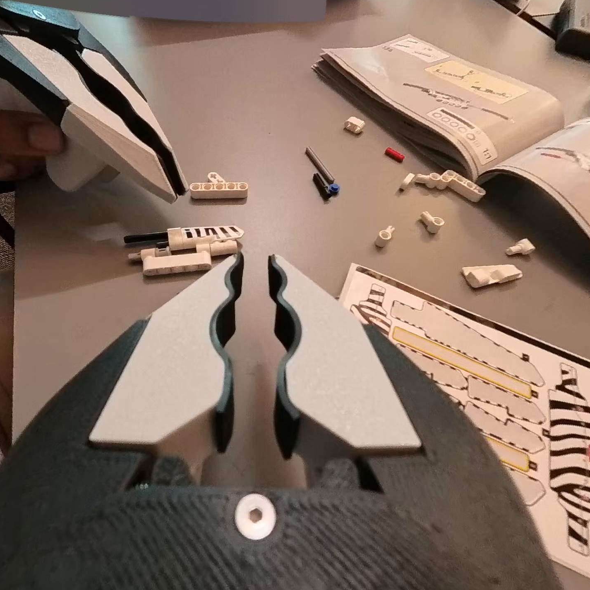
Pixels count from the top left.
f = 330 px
Operator: Give the depth of the surface at (424,346) relative to the camera. Tell me briefly.
Robot: Somewhere near 192 millimetres.
Operator: Report the point-to-point distance between the surface at (166,361) and the surface at (424,346). Tell me briefly.
Robot: Estimated: 152 millimetres.
Operator: The surface at (570,17) and the surface at (339,146): which is further from the camera? Tell me briefly.
Robot: The surface at (570,17) is further.
Operator: Range to the surface at (233,455)? Tell me briefly.
Robot: The surface at (233,455) sits about 152 millimetres away.
Operator: From the camera, how far is the surface at (108,318)? Tell me briefly.
Robot: Approximately 171 millimetres.
Operator: Estimate how far from the lens the surface at (166,361) is. Tell me briefly.
Robot: Its depth is about 79 millimetres.
Operator: Please tell me the depth of the surface at (135,553) as seen from the camera. Tell me briefly.
Robot: The camera is 45 millimetres from the surface at (135,553).
Operator: Estimate the true distance between the surface at (339,146) and the surface at (108,318). Tell me briefly.
Robot: Straight line: 217 millimetres.
